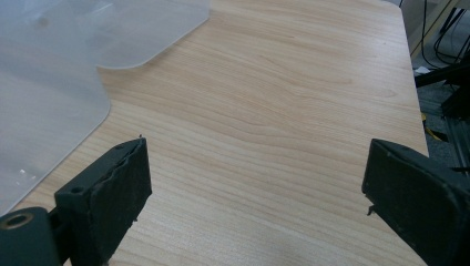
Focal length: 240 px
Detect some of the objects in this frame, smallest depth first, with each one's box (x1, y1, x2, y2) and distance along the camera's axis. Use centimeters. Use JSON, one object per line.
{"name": "translucent plastic bin", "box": [0, 0, 208, 215], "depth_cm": 15.6}
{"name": "black cable", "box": [433, 9, 467, 64], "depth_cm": 138.7}

